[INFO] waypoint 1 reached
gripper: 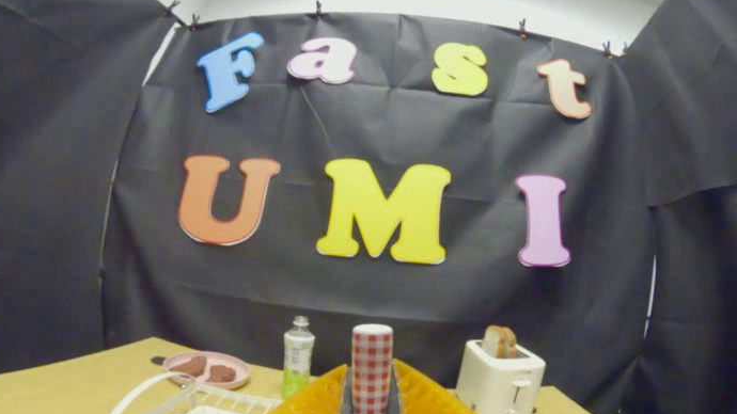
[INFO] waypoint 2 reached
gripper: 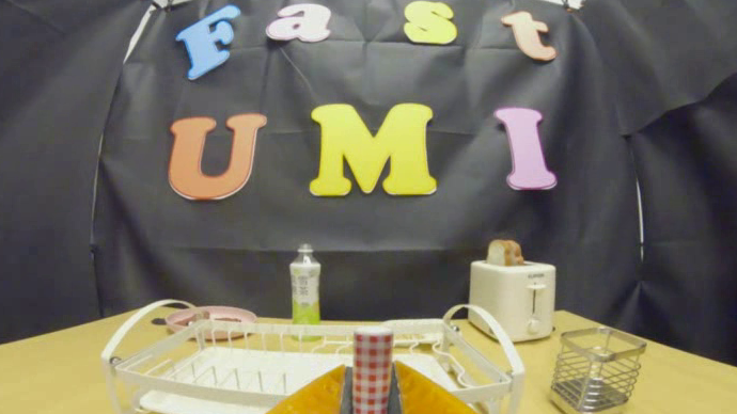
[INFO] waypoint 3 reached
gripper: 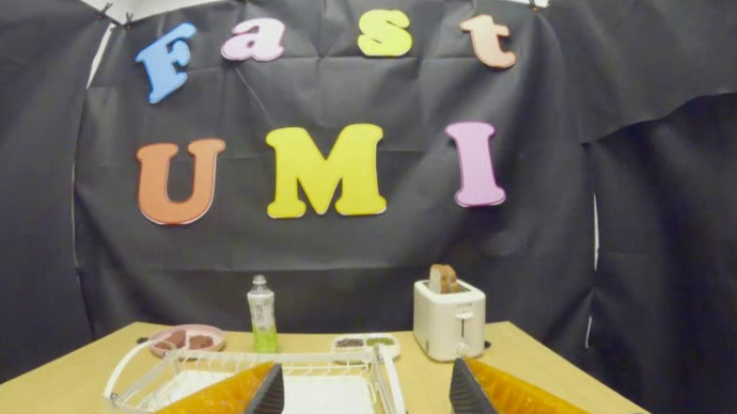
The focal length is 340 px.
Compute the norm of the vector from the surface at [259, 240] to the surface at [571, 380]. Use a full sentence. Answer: The surface at [571, 380] lies at a distance from the surface at [259, 240] of about 88.9 centimetres.
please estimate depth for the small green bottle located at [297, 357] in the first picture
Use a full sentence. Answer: The small green bottle located at [297, 357] in the first picture is at a depth of 60.1 centimetres.
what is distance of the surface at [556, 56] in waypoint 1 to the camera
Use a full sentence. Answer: The distance between the lens and the surface at [556, 56] in waypoint 1 is 106.0 centimetres.
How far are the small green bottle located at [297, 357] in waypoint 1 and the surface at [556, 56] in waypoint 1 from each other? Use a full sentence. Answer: The real-world distance between the small green bottle located at [297, 357] in waypoint 1 and the surface at [556, 56] in waypoint 1 is approximately 140.9 centimetres.
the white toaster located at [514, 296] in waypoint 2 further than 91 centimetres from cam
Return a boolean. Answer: false
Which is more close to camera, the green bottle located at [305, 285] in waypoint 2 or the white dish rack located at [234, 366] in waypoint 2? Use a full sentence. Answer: Between the green bottle located at [305, 285] in waypoint 2 and the white dish rack located at [234, 366] in waypoint 2, the one more in the foreground is the white dish rack.
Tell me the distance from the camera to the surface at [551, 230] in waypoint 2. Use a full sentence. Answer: The distance between the lens and the surface at [551, 230] in waypoint 2 is 90.2 centimetres.
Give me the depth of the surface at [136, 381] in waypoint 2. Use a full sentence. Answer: Along the camera's viewing axis, the surface at [136, 381] in waypoint 2 is 22.4 centimetres out.
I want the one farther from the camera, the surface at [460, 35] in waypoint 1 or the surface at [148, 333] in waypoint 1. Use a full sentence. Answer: From the camera's viewpoint, the farther of the surface at [460, 35] in waypoint 1 and the surface at [148, 333] in waypoint 1 is the surface at [460, 35] in waypoint 1.
